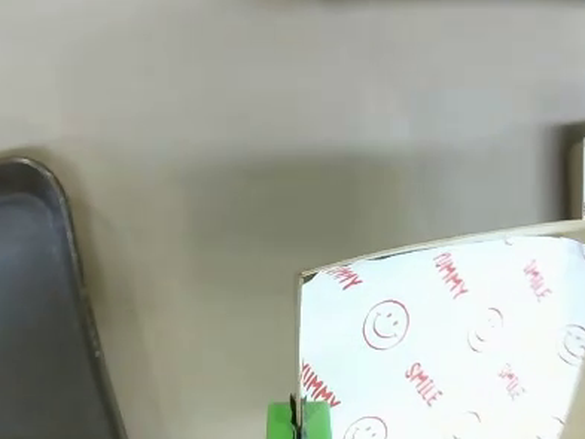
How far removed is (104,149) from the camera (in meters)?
0.281

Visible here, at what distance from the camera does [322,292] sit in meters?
0.160

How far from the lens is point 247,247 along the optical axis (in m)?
0.299

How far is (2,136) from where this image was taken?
0.892ft

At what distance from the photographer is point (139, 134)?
11.10 inches

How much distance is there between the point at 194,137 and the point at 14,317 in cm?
14.9

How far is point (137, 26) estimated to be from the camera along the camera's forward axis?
27.2 cm

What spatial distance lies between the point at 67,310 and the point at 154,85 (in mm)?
134

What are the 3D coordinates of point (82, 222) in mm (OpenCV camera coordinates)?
(-117, 0, 286)

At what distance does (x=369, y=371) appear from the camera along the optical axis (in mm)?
169

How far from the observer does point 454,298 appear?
0.570 ft

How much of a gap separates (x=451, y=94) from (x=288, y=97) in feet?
0.309

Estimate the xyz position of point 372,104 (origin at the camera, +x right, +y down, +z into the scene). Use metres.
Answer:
(0.044, -0.064, 0.293)

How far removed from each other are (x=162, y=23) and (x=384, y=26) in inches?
4.76

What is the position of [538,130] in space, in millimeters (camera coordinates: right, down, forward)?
(150, -57, 306)

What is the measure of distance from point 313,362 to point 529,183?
213 millimetres

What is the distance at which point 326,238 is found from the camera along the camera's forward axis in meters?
0.303

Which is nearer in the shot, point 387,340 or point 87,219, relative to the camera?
point 387,340

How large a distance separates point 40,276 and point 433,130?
23.8cm

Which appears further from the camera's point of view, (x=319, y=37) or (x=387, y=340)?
(x=319, y=37)

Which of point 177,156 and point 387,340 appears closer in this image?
point 387,340
